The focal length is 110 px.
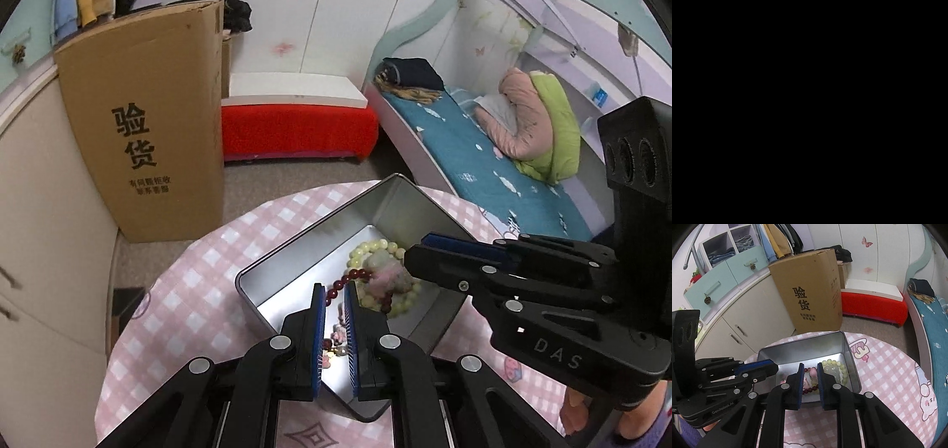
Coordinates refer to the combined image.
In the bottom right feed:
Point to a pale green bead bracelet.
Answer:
[842,370]

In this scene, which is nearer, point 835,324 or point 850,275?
point 835,324

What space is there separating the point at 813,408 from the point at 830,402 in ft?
0.37

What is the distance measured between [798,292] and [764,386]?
738 millimetres

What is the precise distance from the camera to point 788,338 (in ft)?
0.87

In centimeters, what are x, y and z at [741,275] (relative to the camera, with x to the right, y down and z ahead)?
(-52.3, -47.7, 56.6)

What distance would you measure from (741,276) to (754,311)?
12.52 inches

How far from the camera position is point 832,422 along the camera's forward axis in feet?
0.42

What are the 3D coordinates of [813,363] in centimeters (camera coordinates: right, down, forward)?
(0.6, 4.7, 20.6)

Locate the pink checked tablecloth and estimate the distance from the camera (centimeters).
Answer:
(887, 362), 16.4 centimeters

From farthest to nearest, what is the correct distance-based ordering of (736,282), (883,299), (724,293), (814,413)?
(883,299)
(736,282)
(724,293)
(814,413)

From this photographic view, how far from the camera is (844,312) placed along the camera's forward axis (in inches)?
45.38

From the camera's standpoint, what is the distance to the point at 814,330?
105.5cm

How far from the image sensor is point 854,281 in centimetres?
103.1

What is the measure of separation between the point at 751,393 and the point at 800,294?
2.620ft

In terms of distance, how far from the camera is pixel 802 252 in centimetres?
95.0

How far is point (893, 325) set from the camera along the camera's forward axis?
0.99 meters

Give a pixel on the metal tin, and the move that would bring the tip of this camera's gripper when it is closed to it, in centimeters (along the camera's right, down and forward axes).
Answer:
(850, 355), offset (5.0, -1.6, 0.2)

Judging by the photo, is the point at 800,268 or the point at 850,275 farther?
the point at 850,275

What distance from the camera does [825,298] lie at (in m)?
0.71
